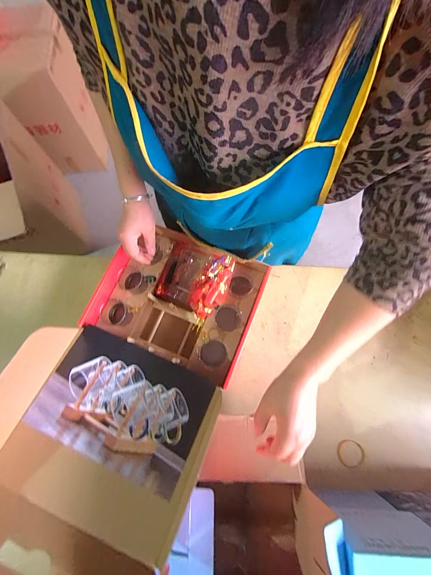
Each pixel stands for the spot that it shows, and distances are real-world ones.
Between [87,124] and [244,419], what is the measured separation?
1646 millimetres

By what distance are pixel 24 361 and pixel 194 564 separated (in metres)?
0.427

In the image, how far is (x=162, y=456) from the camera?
0.444m

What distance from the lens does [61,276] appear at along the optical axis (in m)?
0.691

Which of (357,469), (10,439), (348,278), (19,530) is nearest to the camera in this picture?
(348,278)

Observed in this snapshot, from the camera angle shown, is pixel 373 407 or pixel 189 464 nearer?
pixel 189 464

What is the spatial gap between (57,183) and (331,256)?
1.496m

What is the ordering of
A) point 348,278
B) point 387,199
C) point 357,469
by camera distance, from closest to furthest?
1. point 387,199
2. point 348,278
3. point 357,469

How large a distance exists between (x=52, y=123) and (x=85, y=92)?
0.785ft

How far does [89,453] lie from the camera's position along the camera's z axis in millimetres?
443

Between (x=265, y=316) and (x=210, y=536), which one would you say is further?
(x=265, y=316)

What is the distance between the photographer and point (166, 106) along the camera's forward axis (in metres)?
0.227

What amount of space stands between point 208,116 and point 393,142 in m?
0.143

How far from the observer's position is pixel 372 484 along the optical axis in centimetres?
52.5

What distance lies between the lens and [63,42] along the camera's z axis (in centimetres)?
117.4

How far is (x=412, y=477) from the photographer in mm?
528

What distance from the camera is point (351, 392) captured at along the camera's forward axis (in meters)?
0.587

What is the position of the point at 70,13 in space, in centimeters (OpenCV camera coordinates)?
(-12.0, -22.6, 21.0)

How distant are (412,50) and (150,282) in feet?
1.798

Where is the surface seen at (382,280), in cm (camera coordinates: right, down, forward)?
(19.6, -0.8, 29.8)

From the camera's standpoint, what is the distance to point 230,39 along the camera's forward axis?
15.3 centimetres

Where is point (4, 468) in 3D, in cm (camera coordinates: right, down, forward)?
(-35.3, 30.2, 42.6)

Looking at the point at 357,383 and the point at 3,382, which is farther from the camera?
the point at 357,383
